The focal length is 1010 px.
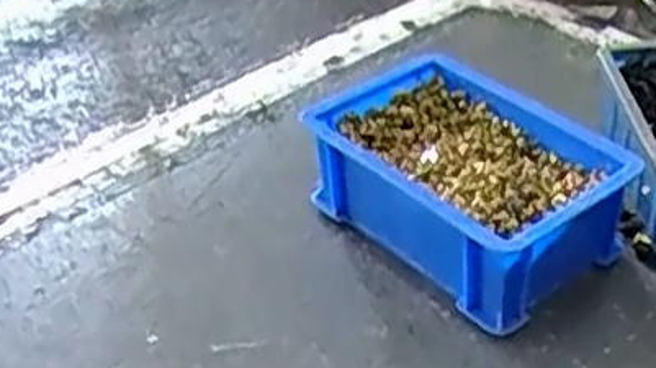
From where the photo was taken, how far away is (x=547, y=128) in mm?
509

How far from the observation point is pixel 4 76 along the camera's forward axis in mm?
652

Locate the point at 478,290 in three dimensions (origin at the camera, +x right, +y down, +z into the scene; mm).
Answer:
(68, 48, 452)

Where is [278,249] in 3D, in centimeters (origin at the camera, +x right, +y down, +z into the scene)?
(-2.5, 3.3, 51.6)

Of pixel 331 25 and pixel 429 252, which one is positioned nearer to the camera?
pixel 429 252

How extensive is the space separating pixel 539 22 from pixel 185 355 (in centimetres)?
38.8

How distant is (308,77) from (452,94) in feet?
0.481

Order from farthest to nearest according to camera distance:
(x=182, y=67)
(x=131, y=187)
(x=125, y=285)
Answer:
(x=182, y=67) → (x=131, y=187) → (x=125, y=285)

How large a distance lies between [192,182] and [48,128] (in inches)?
4.13

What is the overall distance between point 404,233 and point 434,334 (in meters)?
0.060

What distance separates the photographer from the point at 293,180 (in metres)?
0.559

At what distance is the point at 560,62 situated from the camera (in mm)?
665

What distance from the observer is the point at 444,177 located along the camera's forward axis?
0.492 metres

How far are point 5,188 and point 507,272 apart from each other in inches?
10.67

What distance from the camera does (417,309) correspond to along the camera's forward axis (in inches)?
18.57

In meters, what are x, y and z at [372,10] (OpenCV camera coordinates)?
(0.033, -0.129, 0.758)

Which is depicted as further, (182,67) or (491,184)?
(182,67)

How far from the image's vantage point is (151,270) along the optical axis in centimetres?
50.4

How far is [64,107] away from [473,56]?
0.868ft

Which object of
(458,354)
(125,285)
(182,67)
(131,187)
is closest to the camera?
(458,354)

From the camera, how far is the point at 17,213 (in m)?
0.535

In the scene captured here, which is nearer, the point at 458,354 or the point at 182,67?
the point at 458,354

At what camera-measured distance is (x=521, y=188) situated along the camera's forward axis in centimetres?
47.6
